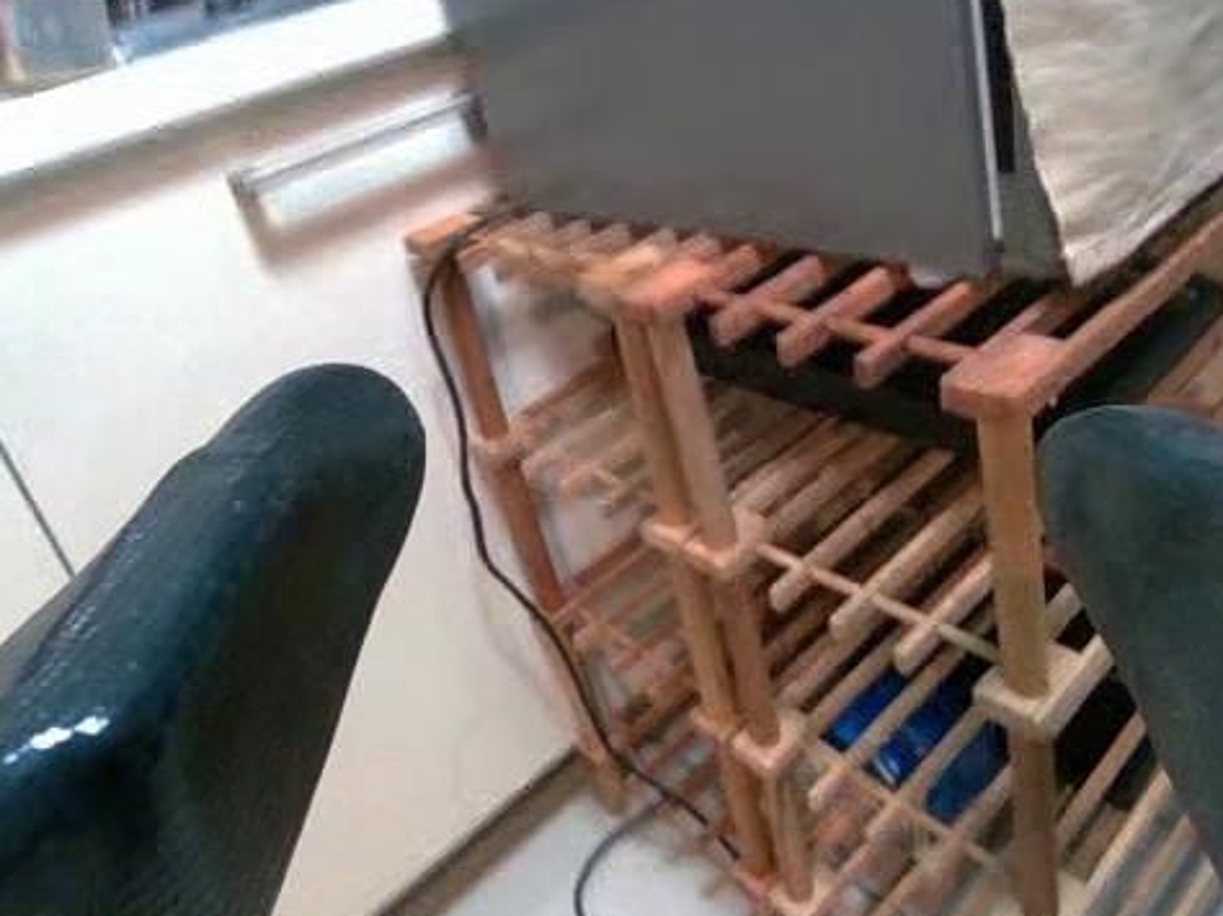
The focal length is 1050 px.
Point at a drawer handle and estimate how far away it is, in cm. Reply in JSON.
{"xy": [248, 181], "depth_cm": 68.9}
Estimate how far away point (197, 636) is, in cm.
6.2
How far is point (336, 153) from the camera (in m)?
0.722
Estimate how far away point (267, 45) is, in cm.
67.6
